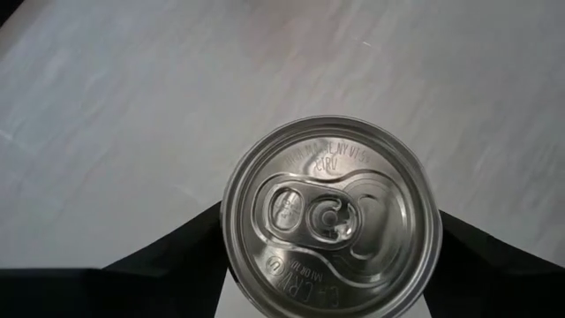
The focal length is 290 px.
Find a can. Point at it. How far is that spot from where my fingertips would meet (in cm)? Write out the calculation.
Where the fingertips would meet: at (311, 211), depth ≈ 11.0 cm
Can: at (332, 221), depth ≈ 7.4 cm
Forward = object depth − fingertip depth = 7.4 − 11.0 = -3.6 cm
Right of the fingertips ≈ 0.2 cm
Down from the fingertips ≈ -0.4 cm
Total distance = √(forward² + right² + down²) = √((-3.6)² + 0.2² + (-0.4)²) = 3.6 cm
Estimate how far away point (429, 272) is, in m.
0.069
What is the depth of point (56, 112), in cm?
21.8
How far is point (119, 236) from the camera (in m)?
0.197
